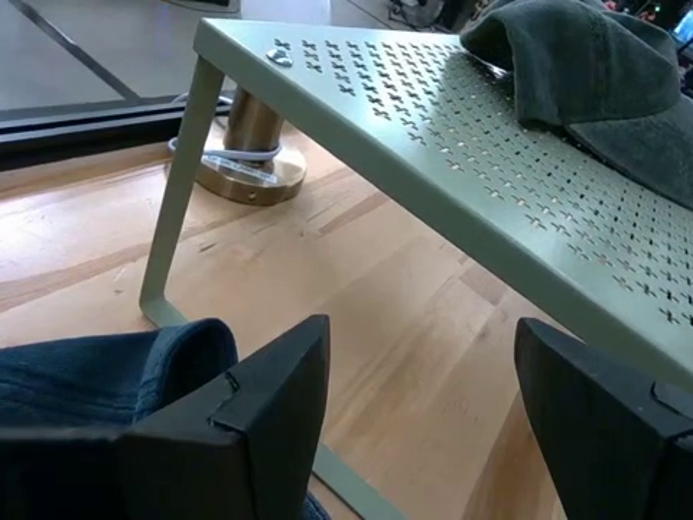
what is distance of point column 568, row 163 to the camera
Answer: 20.8 centimeters.
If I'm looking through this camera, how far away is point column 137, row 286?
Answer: 26.8 centimeters.
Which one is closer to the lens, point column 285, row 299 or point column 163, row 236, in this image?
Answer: Point column 163, row 236.
